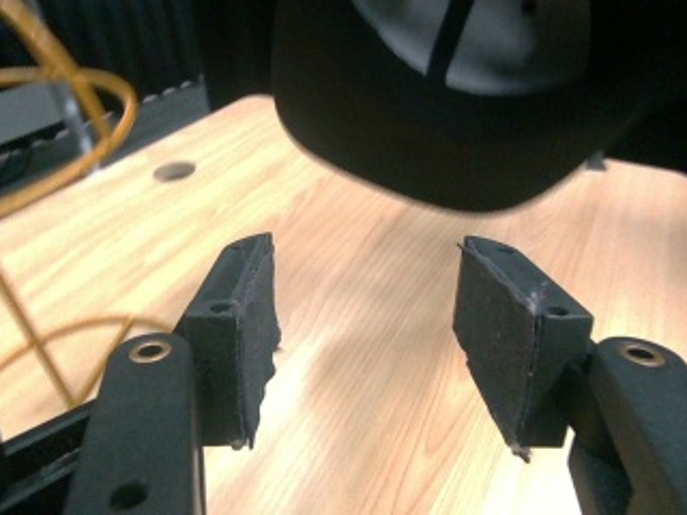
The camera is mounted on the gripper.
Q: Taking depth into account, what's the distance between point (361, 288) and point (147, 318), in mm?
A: 167 millimetres.
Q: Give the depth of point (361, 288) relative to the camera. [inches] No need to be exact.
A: 15 inches.
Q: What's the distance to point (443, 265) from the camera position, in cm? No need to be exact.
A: 39 centimetres.
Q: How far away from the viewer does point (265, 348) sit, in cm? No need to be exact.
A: 9 centimetres.
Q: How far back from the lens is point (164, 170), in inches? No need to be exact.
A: 21 inches.
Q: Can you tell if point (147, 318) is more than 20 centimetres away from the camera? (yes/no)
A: Yes.
